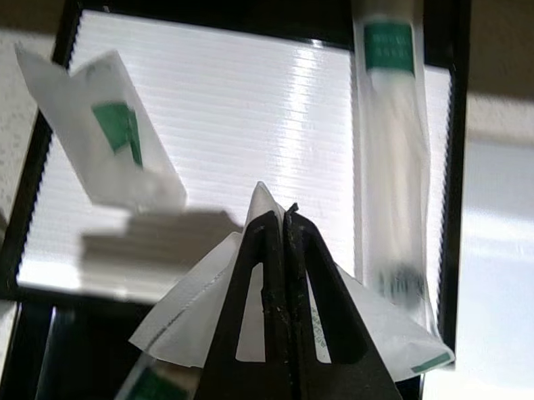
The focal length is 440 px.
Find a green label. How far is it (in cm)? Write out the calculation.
Pixel: (389, 51)
Opposite edges: (364, 47), (412, 47)
Apparent span = 412 - 364 = 48 px
True span ≈ 2.4 cm
Depth = focal length · true span / apparent span = 440 · 2.4 / 48 = 22.0 cm
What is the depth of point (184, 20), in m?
0.227
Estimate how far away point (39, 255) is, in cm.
20.3
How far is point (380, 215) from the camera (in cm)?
21.0
